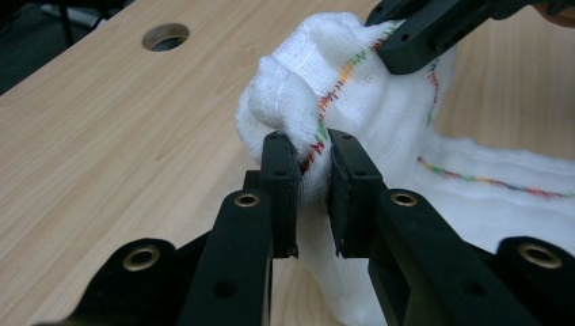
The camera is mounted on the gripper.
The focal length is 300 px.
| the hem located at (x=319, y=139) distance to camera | 88 millimetres |
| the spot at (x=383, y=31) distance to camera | 122 millimetres |
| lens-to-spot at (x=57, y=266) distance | 178 millimetres |
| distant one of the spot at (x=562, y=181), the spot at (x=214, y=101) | the spot at (x=214, y=101) |
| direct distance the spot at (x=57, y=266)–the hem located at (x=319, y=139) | 189 millimetres |
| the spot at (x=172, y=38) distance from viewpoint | 319 millimetres |
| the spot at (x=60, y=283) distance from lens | 173 millimetres |
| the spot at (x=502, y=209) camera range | 173 millimetres |
